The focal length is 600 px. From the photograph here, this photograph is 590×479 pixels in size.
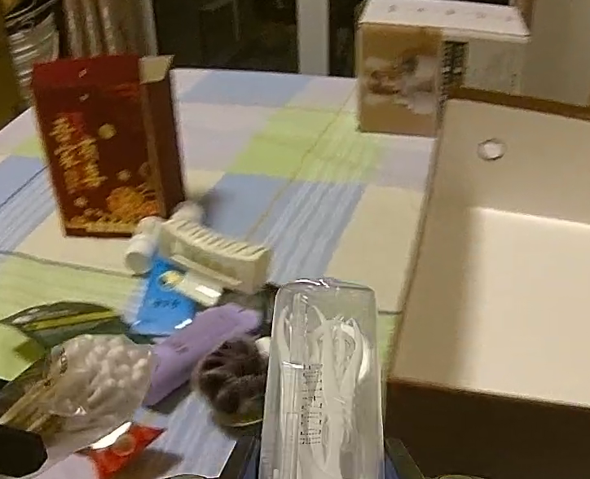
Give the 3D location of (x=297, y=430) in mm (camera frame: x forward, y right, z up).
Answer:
(132, 0, -43)

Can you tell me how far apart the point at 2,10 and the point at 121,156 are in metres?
1.265

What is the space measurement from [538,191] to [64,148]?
423 mm

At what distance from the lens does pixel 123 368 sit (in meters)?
0.196

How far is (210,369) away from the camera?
0.363m

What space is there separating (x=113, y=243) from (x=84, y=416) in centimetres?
37.3

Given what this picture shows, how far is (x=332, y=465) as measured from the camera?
4.93 inches

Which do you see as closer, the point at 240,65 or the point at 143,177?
the point at 143,177

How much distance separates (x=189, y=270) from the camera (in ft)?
1.529

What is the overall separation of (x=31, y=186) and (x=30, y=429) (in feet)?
1.710

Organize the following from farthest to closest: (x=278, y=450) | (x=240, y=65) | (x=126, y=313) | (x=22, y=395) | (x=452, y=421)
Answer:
1. (x=240, y=65)
2. (x=126, y=313)
3. (x=452, y=421)
4. (x=22, y=395)
5. (x=278, y=450)

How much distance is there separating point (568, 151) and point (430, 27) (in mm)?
211

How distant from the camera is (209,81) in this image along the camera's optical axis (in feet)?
2.797

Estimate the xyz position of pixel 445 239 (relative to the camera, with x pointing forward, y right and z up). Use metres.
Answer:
(0.517, 0.130, 0.001)

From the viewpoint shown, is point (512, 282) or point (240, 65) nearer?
point (512, 282)

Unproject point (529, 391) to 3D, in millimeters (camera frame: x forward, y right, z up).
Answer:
(378, 157, -100)

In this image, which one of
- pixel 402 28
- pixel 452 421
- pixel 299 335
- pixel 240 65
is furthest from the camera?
pixel 240 65

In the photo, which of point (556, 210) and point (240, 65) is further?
point (240, 65)

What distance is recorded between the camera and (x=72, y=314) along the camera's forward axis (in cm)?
43.9

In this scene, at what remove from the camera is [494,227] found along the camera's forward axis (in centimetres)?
53.1

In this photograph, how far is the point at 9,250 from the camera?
0.540m

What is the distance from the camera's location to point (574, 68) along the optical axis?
0.888 meters

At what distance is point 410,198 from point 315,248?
0.388 ft
